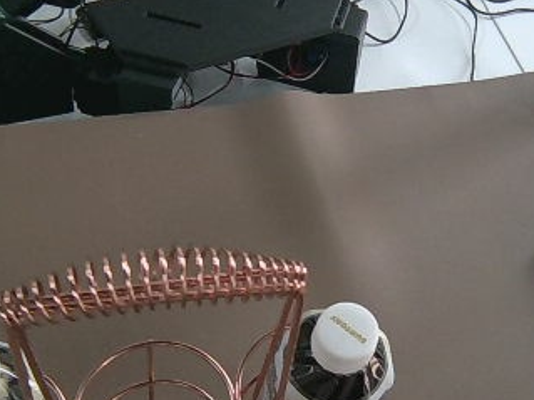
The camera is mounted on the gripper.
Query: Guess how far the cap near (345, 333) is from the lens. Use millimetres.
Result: 358 millimetres
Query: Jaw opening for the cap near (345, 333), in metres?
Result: 0.029 metres
